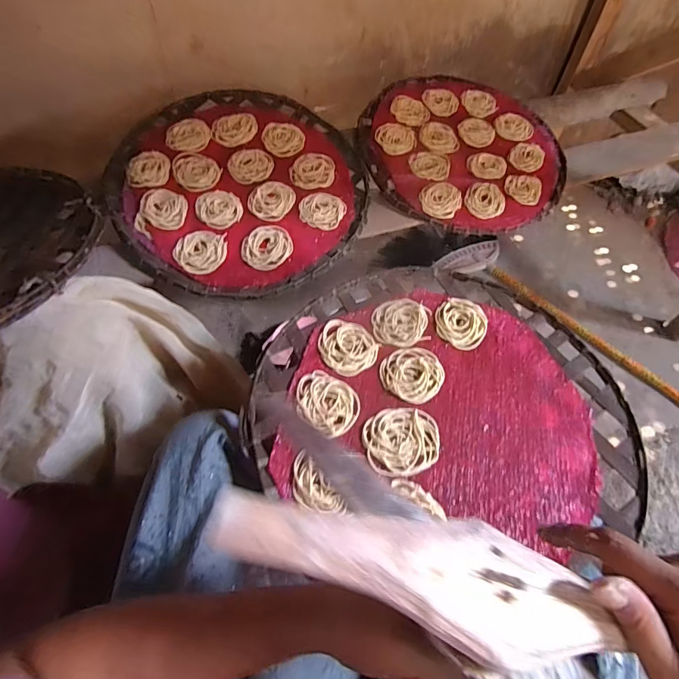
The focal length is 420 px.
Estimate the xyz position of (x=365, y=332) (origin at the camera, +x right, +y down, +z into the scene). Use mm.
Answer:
(33, -10, 521)

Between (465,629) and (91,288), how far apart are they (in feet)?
1.73

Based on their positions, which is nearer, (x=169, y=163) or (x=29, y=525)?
(x=29, y=525)

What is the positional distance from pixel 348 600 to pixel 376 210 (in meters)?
0.57

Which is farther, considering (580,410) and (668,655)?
(580,410)

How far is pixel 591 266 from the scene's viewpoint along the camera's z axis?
1.12 metres

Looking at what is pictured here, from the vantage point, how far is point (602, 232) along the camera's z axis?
120.1cm

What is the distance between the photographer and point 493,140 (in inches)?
30.69

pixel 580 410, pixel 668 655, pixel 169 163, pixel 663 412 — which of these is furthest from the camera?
pixel 663 412

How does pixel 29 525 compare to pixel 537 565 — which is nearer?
pixel 537 565

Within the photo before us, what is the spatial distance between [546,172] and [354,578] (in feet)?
2.59

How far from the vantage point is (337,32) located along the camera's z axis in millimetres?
845

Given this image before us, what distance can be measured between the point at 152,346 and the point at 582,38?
3.863ft

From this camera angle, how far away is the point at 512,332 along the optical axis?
527 millimetres

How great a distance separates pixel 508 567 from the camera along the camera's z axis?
0.22 meters

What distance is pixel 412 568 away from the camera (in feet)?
0.66

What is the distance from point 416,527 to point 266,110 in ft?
2.46

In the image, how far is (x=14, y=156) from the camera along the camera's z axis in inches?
37.55

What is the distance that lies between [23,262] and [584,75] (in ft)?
4.04

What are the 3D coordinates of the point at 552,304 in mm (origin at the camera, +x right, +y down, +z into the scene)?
(523, -87, 1011)

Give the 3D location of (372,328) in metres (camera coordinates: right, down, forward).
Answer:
(0.043, -0.015, 0.527)

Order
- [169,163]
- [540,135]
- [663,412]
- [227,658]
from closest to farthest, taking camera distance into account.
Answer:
1. [227,658]
2. [169,163]
3. [540,135]
4. [663,412]

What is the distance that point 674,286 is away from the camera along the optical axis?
42.25 inches
